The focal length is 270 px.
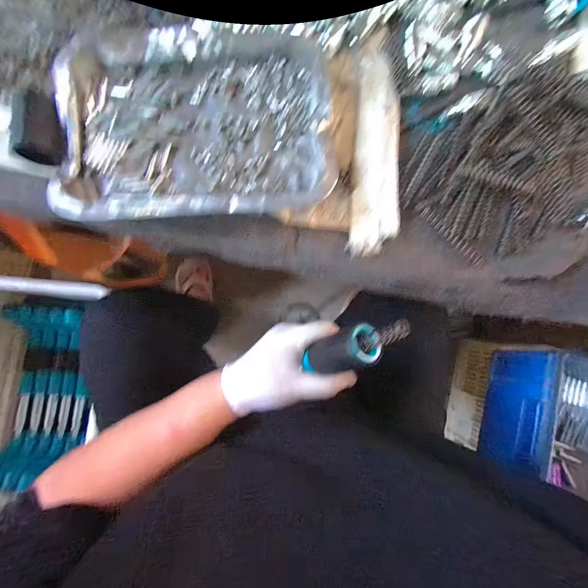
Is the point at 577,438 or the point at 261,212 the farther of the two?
the point at 577,438

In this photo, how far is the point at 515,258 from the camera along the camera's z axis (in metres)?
0.262

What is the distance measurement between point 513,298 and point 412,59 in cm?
26.9

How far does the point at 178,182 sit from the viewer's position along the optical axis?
266mm

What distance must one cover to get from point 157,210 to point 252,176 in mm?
95

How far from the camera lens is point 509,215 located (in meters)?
0.269

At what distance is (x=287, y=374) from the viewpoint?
243 mm

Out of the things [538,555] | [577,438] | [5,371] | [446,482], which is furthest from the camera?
[5,371]

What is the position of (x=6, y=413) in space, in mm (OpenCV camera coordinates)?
(-772, 321, 718)

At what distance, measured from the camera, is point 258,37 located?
275mm

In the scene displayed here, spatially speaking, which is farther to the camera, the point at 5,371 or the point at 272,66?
the point at 5,371

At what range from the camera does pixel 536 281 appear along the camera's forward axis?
10.03 inches

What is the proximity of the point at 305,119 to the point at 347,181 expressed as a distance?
73 mm

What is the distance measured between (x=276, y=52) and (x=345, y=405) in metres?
0.397

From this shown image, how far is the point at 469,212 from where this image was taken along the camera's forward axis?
0.265m

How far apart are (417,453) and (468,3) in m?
0.497

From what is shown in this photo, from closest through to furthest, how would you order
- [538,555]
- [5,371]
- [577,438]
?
[538,555] < [577,438] < [5,371]

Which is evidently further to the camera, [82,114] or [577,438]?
[577,438]

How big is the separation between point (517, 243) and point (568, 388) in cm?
54.3

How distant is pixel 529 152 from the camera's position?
0.266m

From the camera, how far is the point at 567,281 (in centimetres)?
25.4

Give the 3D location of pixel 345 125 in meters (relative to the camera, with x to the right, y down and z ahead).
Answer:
(0.054, -0.178, 0.282)

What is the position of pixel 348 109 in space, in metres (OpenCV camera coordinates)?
(0.058, -0.196, 0.284)
